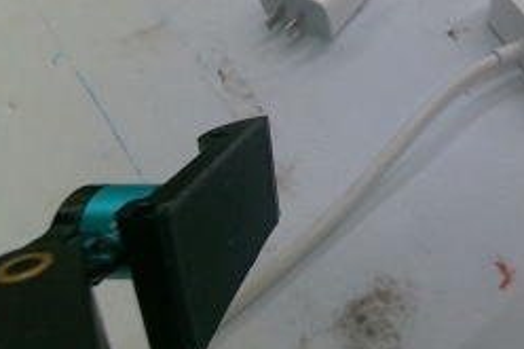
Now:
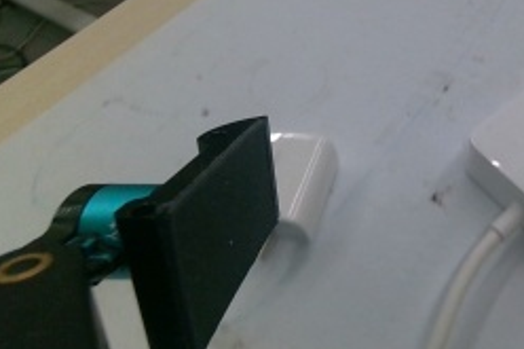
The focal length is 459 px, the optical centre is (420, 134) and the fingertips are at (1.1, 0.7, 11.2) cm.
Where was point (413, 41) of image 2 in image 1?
out of view
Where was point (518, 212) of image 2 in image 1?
[522, 46]
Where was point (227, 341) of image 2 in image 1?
[241, 93]
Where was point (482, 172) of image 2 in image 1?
[498, 10]
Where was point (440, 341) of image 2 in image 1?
[419, 125]
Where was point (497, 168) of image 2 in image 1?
[512, 1]
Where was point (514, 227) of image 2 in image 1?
[514, 60]
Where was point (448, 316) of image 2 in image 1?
[433, 108]
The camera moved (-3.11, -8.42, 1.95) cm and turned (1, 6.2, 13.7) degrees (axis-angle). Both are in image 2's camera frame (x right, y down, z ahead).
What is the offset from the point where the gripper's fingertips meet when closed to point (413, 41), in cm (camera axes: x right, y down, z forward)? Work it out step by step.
In image 1: out of view, so can't triangulate
Depth by eye ≈ 30.7 cm
Right of the camera = (x - centre x) · depth / focal length = (413 - 420) · 30.7 / 459 = -0.5 cm
Down from the camera = (y - centre y) · depth / focal length = (41 - 134) · 30.7 / 459 = -6.2 cm
Offset = (right, down, depth) - fingertips = (-0.5, -6.2, 30.7) - (1.1, 0.7, 11.2) = (-1.6, -6.9, 19.5) cm
If I closed now, would that point be between the fingertips? no
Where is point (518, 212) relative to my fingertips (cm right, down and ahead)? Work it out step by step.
In image 1: (522, 46)
Lens distortion: small
With the camera's turn undone = (522, 46) rotated by (-1, -6.2, -13.7) degrees = (449, 40)
Parallax in y = 40 - 212 = -172 px
Pixels from centre = 40 - 134 = -94 px
Depth = (focal length · move down - pixels from centre · move ahead) / parallax = (459 · (-8.42) - (-94) · 1.95) / (-172) = (-3864.78 - (-183.3)) / (-172) = -3681.48 / (-172) = 21.4 cm
Right of the camera = (x - centre x) · depth / focal length = (518 - 420) · 21.4 / 459 = 4.6 cm
Down from the camera = (y - centre y) · depth / focal length = (212 - 134) · 21.4 / 459 = 3.6 cm
Offset = (right, down, depth) - fingertips = (4.6, 3.6, 21.4) - (1.1, 0.7, 11.2) = (3.5, 2.9, 10.2) cm
If I closed now, would that point be between the fingertips? no
